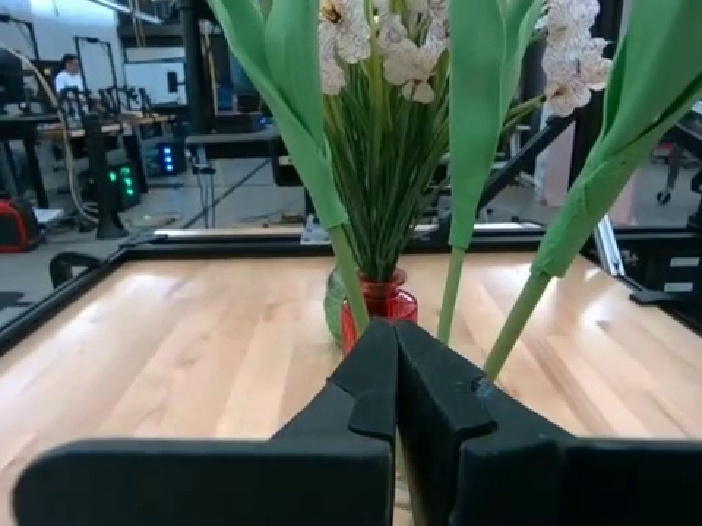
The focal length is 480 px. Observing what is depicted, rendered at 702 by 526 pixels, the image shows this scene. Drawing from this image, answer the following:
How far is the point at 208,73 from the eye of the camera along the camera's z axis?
133.8 centimetres

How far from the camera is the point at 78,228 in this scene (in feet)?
14.800

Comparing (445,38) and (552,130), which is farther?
(552,130)

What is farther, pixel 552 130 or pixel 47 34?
pixel 47 34

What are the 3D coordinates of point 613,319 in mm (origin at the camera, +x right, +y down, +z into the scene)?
(290, 62, 520)

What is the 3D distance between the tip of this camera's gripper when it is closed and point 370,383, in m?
0.036

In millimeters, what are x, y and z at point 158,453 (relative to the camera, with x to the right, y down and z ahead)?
(-14, 14, 35)

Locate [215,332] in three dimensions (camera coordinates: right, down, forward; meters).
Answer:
(-0.153, 0.079, 0.535)

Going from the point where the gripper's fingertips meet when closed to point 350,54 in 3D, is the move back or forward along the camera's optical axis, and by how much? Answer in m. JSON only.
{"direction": "forward", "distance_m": 0.100}

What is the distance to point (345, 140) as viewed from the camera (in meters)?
0.262

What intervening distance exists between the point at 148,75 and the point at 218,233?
4754mm

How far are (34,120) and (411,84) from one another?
4.955 m

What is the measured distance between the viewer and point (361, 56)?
20.6 centimetres

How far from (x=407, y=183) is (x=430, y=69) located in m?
0.070

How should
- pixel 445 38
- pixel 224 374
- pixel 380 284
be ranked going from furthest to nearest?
pixel 224 374, pixel 380 284, pixel 445 38

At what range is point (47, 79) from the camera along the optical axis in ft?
13.779

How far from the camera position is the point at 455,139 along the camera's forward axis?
0.159 meters

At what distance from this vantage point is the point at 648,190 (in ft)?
14.012

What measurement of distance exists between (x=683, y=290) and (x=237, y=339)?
0.755 m

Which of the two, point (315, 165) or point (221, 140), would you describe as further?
point (221, 140)

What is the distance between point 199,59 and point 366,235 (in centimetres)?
122.6

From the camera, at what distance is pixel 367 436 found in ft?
0.192

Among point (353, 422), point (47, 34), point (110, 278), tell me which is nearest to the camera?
point (353, 422)

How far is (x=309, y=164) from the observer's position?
0.144m

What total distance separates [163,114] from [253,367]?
17.231ft

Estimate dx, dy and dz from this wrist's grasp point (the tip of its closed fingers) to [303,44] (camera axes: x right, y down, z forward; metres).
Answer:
(-0.023, -0.082, 0.024)

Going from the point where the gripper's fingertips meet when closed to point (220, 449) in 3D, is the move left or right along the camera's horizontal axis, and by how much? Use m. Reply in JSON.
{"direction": "left", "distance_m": 0.020}
